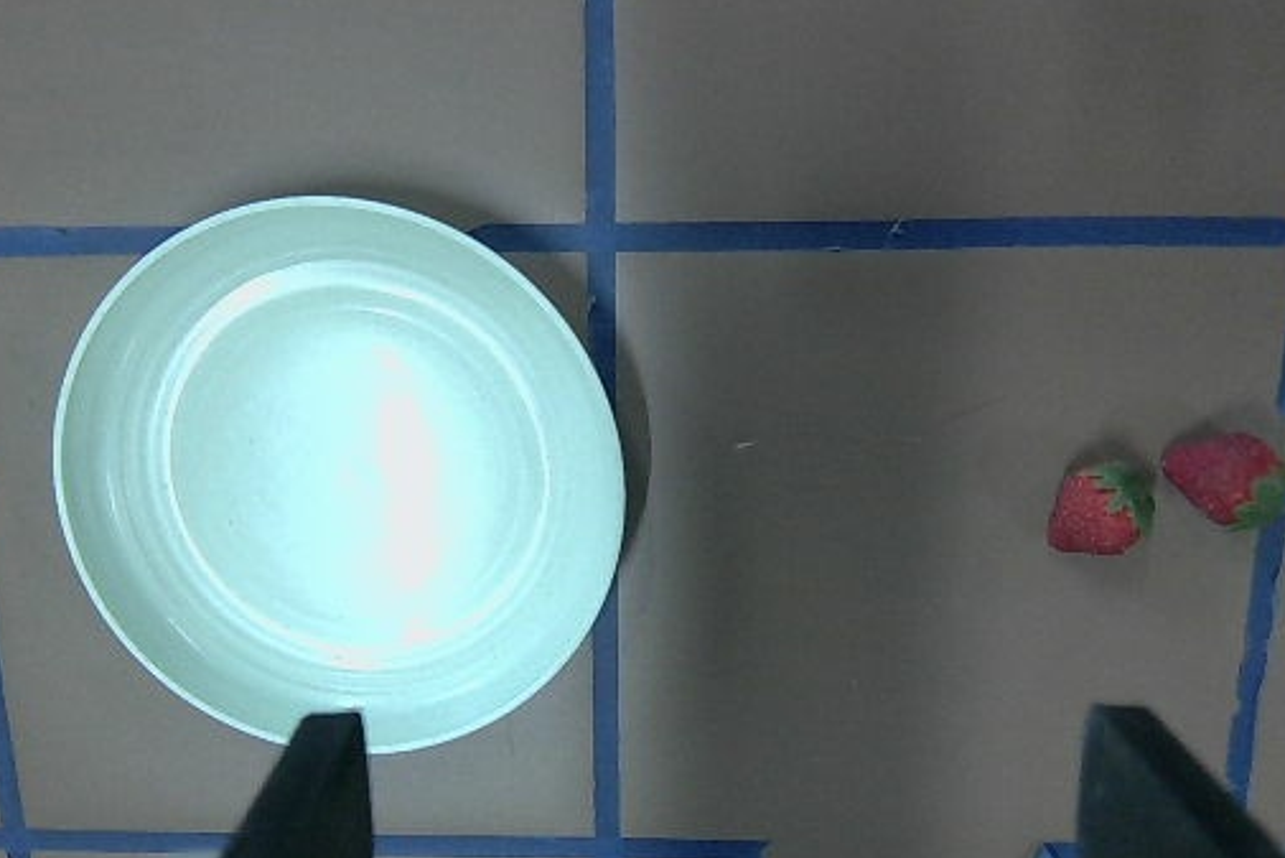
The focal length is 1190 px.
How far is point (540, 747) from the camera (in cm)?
45.4
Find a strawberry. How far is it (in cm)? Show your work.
Pixel: (1105, 500)
Endpoints: (1101, 464), (1101, 553)
Size in the image = 553 − 464 = 89 px
Real size ≈ 3.0 cm
Distance = focal length × real size ÷ size in the image = 1190 × 3.0 ÷ 89 = 40.1 cm
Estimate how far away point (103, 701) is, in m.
0.457
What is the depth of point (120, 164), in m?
0.405
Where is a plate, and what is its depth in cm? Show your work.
Pixel: (342, 454)
Endpoints: (53, 438), (622, 506)
Size in the image = √((622 − 53)² + (506 − 438)²) = 573 px
Real size ≈ 19.6 cm
Distance = focal length × real size ÷ size in the image = 1190 × 19.6 ÷ 573 = 40.7 cm
